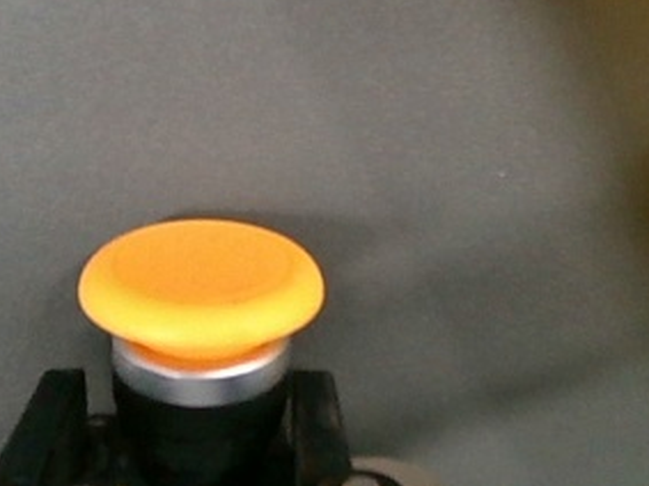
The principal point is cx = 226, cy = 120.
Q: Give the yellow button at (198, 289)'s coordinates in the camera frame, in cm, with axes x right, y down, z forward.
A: [-0.4, 2.7, 14.1]
